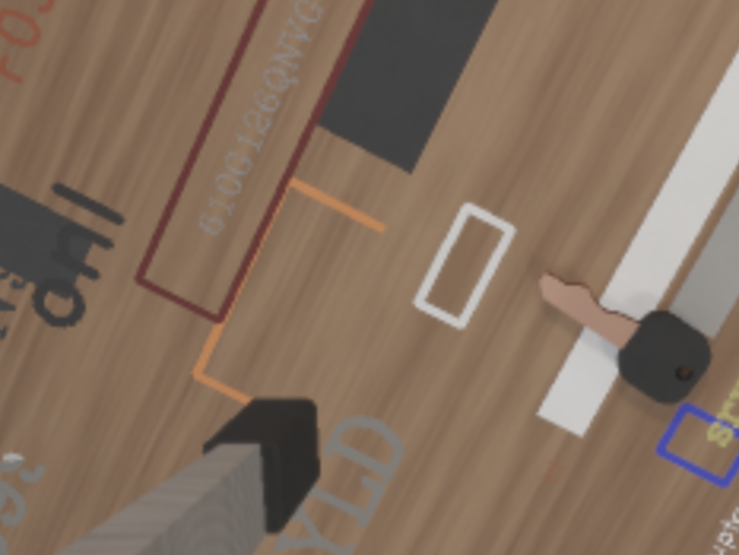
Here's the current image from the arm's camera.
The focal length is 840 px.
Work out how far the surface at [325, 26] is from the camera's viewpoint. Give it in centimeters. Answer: Close to 18.9 centimeters.
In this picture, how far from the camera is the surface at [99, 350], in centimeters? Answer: It's roughly 22.6 centimeters from the lens.
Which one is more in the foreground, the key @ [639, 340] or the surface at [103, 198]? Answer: It's the key @ [639, 340].
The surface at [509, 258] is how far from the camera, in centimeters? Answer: 19.1 centimeters from the camera.
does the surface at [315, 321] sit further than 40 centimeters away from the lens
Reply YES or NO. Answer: NO
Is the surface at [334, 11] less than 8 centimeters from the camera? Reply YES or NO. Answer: NO
